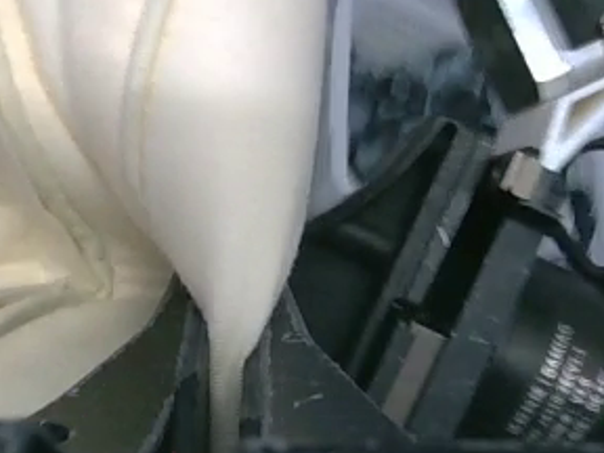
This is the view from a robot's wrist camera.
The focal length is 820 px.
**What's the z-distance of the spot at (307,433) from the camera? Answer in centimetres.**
7.8 cm

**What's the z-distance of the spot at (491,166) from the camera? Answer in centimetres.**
19.9 cm

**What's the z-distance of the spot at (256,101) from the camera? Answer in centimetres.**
12.1 cm

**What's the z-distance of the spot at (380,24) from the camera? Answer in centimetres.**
78.7 cm

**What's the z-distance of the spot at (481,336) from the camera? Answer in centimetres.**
18.7 cm

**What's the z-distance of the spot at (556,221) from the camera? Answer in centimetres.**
18.9 cm

